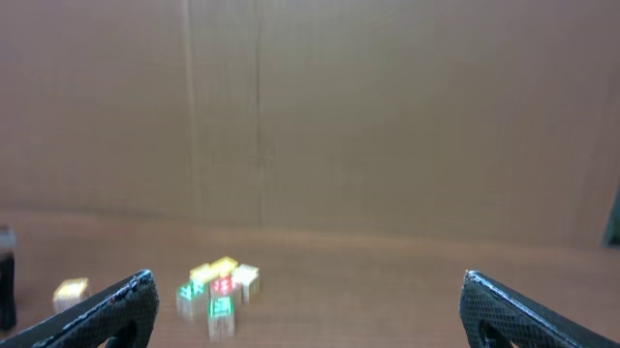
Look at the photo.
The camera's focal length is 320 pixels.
the block at [72, 293] forward distance from tips along the tool axis (inches) = 9
planar end effector move to the block at [72, 293] (inches) = left 12; down 9
